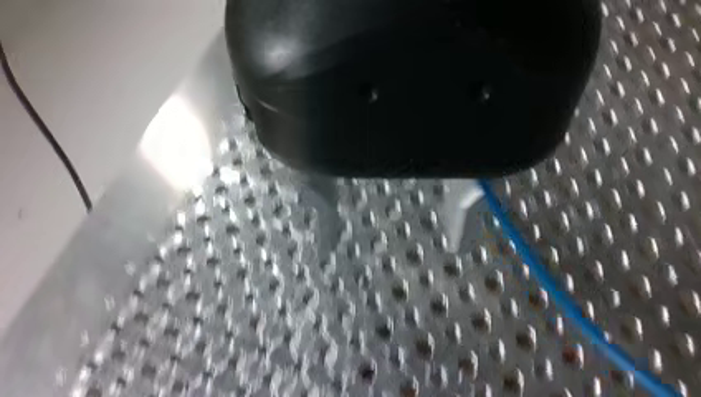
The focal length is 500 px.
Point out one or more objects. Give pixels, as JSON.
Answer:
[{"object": "cable", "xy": [548, 282]}]

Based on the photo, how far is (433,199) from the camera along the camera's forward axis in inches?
10.59

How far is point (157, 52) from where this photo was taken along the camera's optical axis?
0.372 meters

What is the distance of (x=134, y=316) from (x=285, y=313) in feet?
0.268

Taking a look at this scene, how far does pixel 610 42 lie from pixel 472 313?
18.8cm

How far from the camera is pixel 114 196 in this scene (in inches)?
12.12

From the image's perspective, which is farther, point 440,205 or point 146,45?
point 146,45

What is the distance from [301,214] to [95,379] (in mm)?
132

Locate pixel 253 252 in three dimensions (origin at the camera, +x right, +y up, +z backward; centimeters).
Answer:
(-5.5, -2.3, -27.3)

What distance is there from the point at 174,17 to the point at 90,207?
0.169m

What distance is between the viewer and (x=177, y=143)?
1.051ft

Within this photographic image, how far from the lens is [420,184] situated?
275 millimetres

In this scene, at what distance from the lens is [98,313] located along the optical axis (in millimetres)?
271

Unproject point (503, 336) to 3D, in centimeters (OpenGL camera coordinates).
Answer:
(6.8, -5.8, -23.0)

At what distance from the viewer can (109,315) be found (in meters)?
0.269

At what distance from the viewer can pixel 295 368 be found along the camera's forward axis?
0.782 feet

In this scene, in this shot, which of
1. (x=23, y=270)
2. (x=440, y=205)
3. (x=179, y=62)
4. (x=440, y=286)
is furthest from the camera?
(x=179, y=62)

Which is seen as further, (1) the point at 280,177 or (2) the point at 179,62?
(2) the point at 179,62
